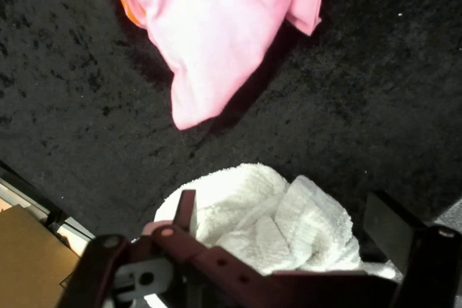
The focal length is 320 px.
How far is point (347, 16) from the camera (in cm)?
20.2
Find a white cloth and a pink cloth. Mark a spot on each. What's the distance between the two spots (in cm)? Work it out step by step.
White cloth: pixel (278, 222), depth: about 17.2 cm
Pink cloth: pixel (210, 35), depth: about 18.2 cm
Difference in the image plane: about 11.2 cm
Depth difference = 18.2 - 17.2 = 1.0 cm
Distance = sqrt(difference in the image plane^2 + depth difference^2) = sqrt(11.2^2 + 1.0^2) = 11.2 cm
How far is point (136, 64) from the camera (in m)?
0.244
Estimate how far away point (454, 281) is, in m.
0.084
